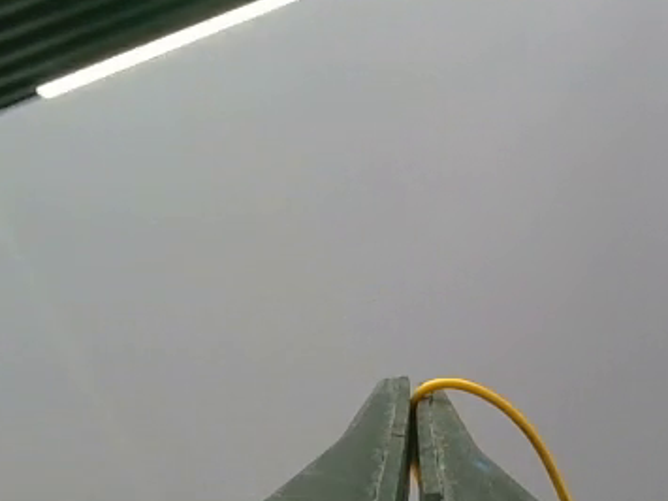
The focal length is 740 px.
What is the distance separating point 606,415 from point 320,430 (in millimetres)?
294

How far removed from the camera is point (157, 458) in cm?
65.8

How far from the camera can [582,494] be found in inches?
27.67

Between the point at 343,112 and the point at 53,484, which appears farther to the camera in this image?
the point at 343,112

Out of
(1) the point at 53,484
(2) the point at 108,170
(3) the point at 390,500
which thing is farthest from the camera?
(2) the point at 108,170

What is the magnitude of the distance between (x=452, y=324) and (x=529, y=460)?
15.6 centimetres

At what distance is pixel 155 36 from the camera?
3087 millimetres

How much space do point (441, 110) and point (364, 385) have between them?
0.939 feet

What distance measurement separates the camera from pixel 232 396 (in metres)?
0.677

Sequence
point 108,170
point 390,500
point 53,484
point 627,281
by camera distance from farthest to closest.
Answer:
point 627,281 > point 108,170 > point 53,484 > point 390,500

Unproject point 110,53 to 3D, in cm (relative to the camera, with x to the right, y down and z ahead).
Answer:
(-86.1, -75.9, 305.5)

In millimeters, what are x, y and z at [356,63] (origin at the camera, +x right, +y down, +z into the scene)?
(24, -184, 749)

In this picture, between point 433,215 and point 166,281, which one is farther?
point 433,215

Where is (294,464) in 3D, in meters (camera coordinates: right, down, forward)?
(-0.036, 0.196, 0.673)

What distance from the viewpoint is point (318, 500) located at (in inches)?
3.33

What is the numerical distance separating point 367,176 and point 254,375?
0.220 metres

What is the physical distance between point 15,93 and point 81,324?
101.79 inches

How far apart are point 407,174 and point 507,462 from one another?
0.301 meters

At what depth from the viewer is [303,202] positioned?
0.717 meters

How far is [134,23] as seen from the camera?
115.88 inches

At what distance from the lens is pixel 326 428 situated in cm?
68.2

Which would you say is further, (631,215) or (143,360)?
(631,215)

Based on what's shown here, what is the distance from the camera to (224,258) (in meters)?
0.697
